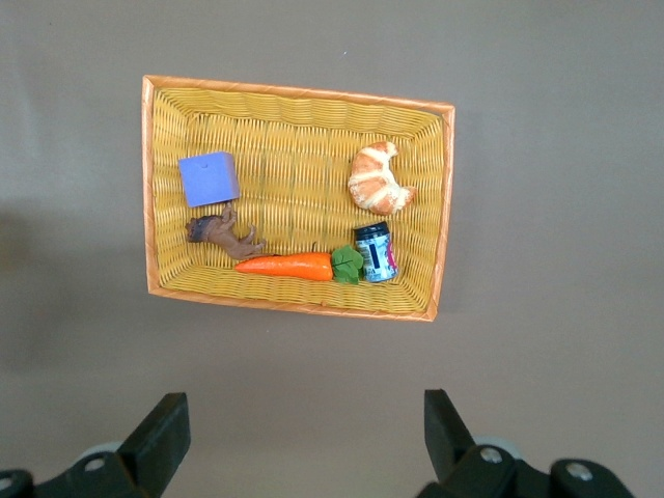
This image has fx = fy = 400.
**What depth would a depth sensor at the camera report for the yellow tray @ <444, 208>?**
Approx. 52.7cm

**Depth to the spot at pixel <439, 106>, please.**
Approx. 50.4cm

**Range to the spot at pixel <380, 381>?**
Approx. 62.1cm

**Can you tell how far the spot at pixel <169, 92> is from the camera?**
Approx. 50.6cm

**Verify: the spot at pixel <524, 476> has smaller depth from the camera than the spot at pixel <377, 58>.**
Yes

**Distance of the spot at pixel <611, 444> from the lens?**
Approx. 63.4cm

